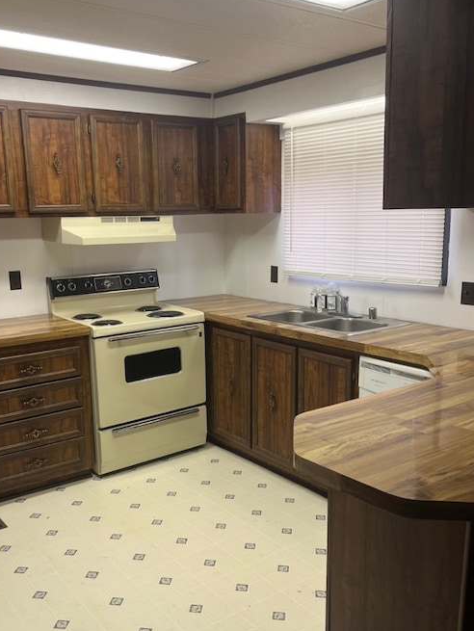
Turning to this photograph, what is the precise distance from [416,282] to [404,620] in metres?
2.00

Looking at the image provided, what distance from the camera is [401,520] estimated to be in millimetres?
1647

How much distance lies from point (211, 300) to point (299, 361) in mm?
1354

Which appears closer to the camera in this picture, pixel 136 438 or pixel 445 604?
pixel 445 604

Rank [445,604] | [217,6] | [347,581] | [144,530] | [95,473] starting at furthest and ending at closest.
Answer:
[95,473], [144,530], [217,6], [347,581], [445,604]

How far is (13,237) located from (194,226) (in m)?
1.35

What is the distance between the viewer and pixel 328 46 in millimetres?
3078

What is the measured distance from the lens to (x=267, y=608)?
7.65 feet

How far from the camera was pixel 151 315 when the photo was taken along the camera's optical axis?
383 centimetres

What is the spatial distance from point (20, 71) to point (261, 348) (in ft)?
6.77

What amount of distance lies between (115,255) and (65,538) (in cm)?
195

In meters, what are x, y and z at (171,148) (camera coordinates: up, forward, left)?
(1.09, 3.96, 0.43)

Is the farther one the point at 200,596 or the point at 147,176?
the point at 147,176

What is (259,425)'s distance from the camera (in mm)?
3572

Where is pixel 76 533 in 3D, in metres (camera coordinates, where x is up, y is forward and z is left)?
(-1.07, 2.89, 0.79)

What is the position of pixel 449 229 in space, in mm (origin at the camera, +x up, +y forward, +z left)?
(439, 3137, -1089)

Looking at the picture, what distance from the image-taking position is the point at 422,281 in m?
3.28

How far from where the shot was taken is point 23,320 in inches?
142

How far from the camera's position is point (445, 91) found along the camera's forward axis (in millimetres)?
1602

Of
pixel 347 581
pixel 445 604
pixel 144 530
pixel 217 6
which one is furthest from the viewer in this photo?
pixel 144 530

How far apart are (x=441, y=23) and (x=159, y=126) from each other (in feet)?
8.39

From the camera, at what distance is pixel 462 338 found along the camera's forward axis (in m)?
2.90

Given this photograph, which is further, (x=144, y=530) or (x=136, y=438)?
(x=136, y=438)
